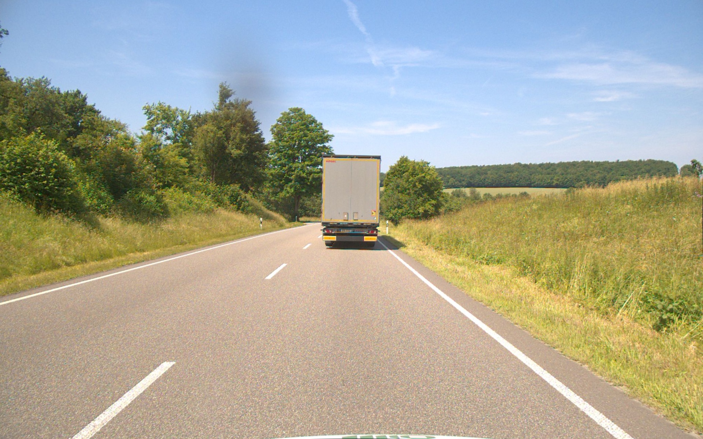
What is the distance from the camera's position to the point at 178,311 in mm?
9228

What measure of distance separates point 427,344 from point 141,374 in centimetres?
324

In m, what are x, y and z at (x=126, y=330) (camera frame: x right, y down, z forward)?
(-2.97, 1.41, 7.58)

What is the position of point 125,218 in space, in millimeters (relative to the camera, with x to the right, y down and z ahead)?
(-11560, 130, 29409)

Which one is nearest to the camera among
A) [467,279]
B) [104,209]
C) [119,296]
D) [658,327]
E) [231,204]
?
[658,327]

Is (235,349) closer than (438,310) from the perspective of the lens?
Yes

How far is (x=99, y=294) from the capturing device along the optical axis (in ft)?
35.6

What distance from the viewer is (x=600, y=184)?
27060 mm

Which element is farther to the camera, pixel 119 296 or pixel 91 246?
pixel 91 246

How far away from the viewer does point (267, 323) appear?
8.21 meters

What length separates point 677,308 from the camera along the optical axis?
7995 mm

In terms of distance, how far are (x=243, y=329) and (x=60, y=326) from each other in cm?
242

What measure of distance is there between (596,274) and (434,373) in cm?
658

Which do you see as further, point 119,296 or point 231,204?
point 231,204

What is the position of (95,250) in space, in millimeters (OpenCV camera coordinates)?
(-8516, 1053, 19228)

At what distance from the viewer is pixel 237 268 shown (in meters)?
16.2

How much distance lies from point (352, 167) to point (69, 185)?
1145 cm

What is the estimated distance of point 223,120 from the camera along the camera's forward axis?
68.3 meters

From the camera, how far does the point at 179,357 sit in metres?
6.19

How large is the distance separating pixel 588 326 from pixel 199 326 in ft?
17.3

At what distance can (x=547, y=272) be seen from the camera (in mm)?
12707

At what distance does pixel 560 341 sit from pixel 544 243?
7773 mm

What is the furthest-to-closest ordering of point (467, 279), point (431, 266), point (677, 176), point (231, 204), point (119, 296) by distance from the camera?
1. point (231, 204)
2. point (677, 176)
3. point (431, 266)
4. point (467, 279)
5. point (119, 296)
